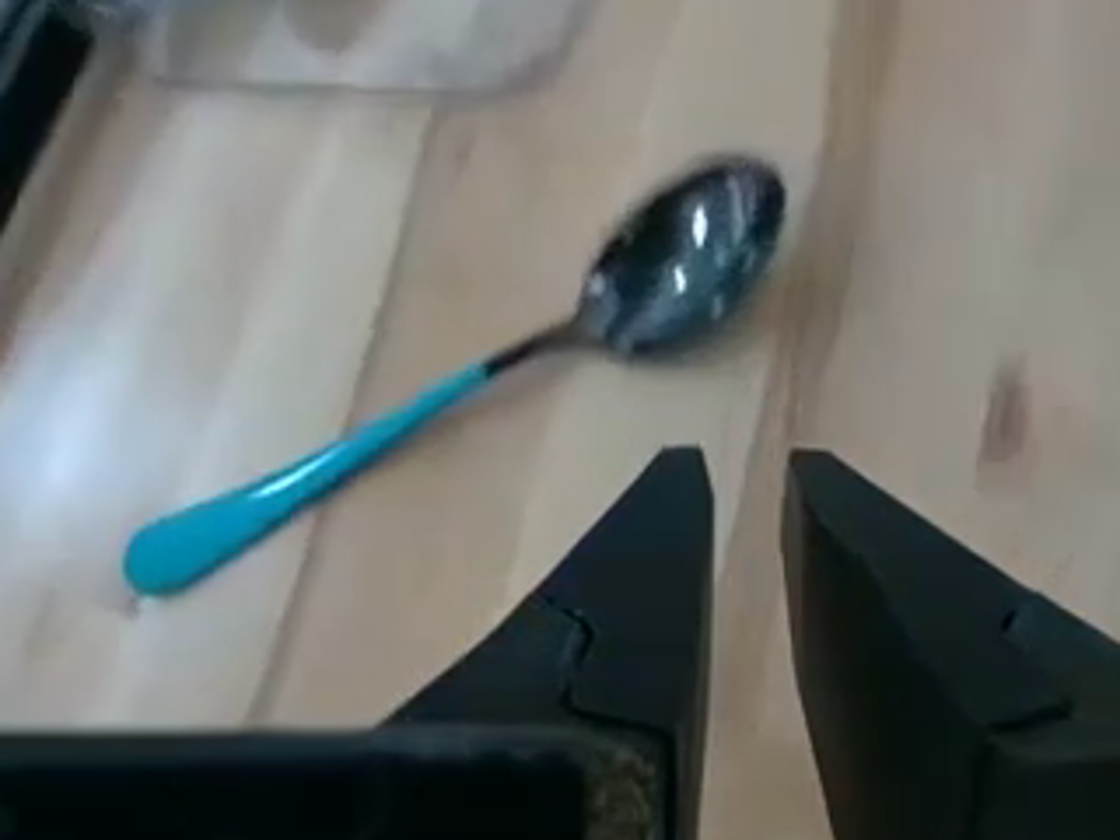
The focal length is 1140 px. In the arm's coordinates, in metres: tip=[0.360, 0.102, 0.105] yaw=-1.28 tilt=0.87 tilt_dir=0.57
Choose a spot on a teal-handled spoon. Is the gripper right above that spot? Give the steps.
Teal-handled spoon: pixel (460, 376)
Spot straight below the gripper: (891, 676)
Gap right in the picture ~ -0.086 m
Gap up in the picture ~ 0.065 m
Picture right, in the arm's axes = (cos(yaw), sin(yaw)) = (cos(-1.28), sin(-1.28)) = (0.287, -0.958)
Picture up, in the arm's axes = (-sin(yaw), cos(yaw)) = (0.958, 0.287)
Move = gap right * picture right + gap up * picture up = -0.086 * (0.287, -0.958) + 0.065 * (0.958, 0.287) = (0.038, 0.101) m
Target = tip + move = (0.360, 0.102) + (0.038, 0.101) = (0.398, 0.203) m
Length of the move = sqrt(0.038**2 + 0.101**2) = 0.108 m
Lined up (within 0.02 m)? 0.108 >= 0.02, so no
